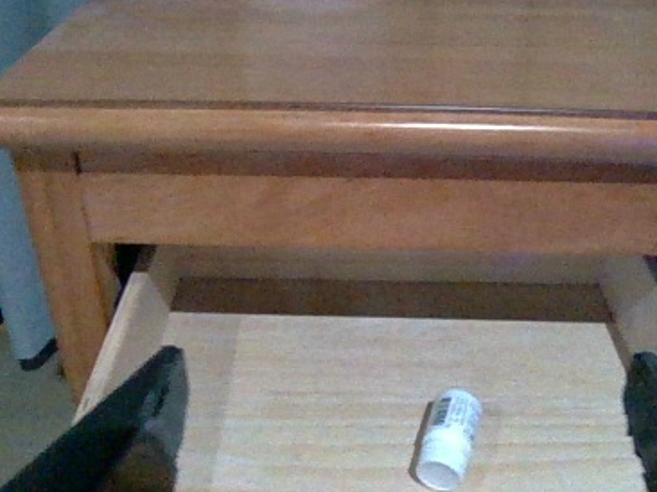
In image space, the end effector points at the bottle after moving down.
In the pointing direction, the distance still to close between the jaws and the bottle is 0.223 meters.
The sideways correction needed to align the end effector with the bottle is 0.054 meters right.
